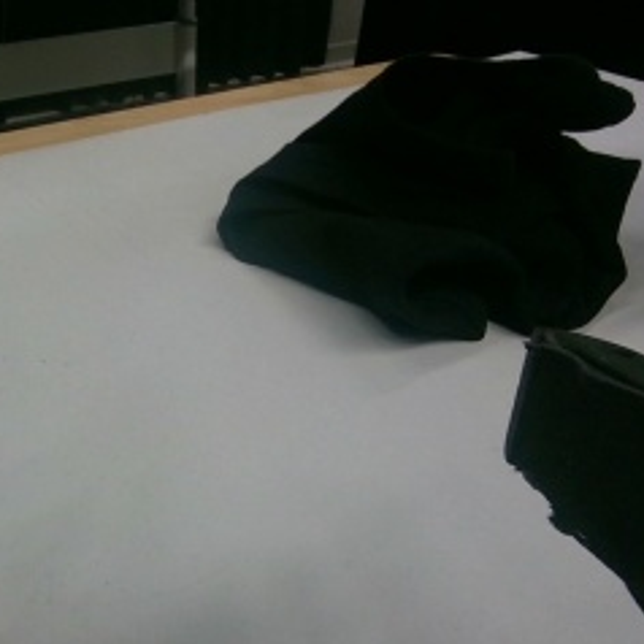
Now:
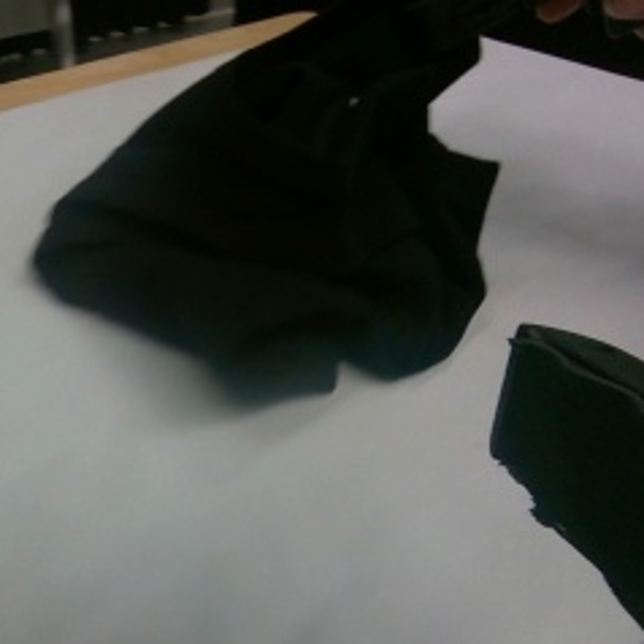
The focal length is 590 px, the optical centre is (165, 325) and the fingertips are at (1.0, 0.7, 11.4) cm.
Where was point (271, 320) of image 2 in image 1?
[437, 262]
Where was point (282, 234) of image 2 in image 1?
[437, 211]
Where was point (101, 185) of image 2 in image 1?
[279, 168]
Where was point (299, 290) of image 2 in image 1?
[460, 242]
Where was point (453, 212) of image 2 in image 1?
[593, 202]
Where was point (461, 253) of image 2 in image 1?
[600, 239]
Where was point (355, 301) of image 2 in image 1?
[508, 258]
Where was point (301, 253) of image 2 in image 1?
[454, 227]
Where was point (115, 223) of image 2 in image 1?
[290, 197]
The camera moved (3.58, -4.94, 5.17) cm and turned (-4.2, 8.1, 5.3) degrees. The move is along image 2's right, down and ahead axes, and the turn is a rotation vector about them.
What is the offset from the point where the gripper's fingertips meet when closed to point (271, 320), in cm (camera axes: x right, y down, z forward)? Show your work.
Match in image 1: (437, 262)
Lens distortion: small
With the camera's turn undone = (437, 262) rotated by (4.2, -8.1, -5.3) degrees = (336, 202)
Disparity in y = 202 - 320 = -118 px
Pixels from centre = 202 - 325 = -123 px
Depth = (focal length * move down - pixels from centre * move ahead) / disparity = (590 * (-4.94) - (-123) * 5.17) / (-118) = (-2914.6 - (-635.91)) / (-118) = -2278.69 / (-118) = 19.3 cm
Right of the camera = (x - centre x) * depth / focal length = (271 - 165) * 19.3 / 590 = 3.5 cm
Down from the camera = (y - centre y) * depth / focal length = (320 - 325) * 19.3 / 590 = -0.2 cm
Offset = (right, down, depth) - fingertips = (3.5, -0.2, 19.3) - (1.0, 0.7, 11.4) = (2.5, -0.9, 7.9) cm
Between the fingers? no
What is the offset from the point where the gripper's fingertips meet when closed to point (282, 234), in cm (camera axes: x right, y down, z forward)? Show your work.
Match in image 1: (437, 211)
Lens distortion: small
With the camera's turn undone = (437, 211) rotated by (4.2, -8.1, -5.3) degrees = (332, 152)
Disparity in y = 152 - 234 = -82 px
Pixels from centre = 152 - 325 = -173 px
Depth = (focal length * move down - pixels from centre * move ahead) / disparity = (590 * (-4.94) - (-173) * 5.17) / (-82) = (-2914.6 - (-894.41)) / (-82) = -2020.19 / (-82) = 24.6 cm
Right of the camera = (x - centre x) * depth / focal length = (282 - 165) * 24.6 / 590 = 4.9 cm
Down from the camera = (y - centre y) * depth / focal length = (234 - 325) * 24.6 / 590 = -3.8 cm
Offset = (right, down, depth) - fingertips = (4.9, -3.8, 24.6) - (1.0, 0.7, 11.4) = (3.9, -4.5, 13.2) cm
Between the fingers? no
